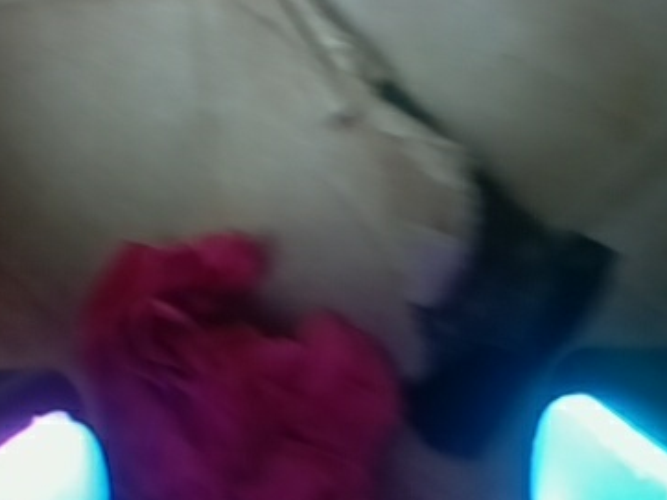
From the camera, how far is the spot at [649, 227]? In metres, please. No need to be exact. 0.10 metres from the camera.
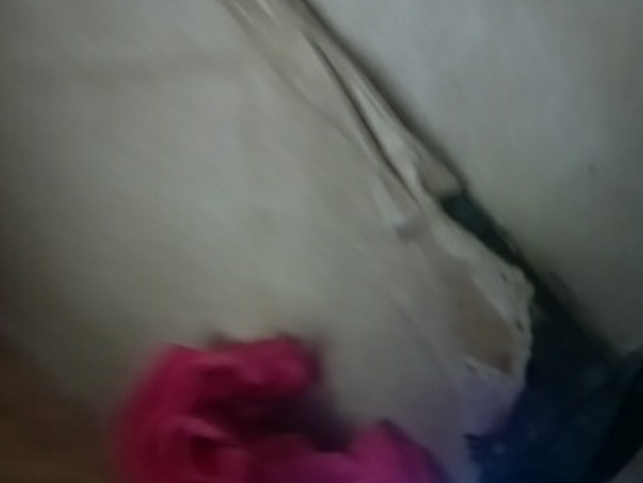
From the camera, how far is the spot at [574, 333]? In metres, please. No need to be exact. 0.10 metres from the camera.
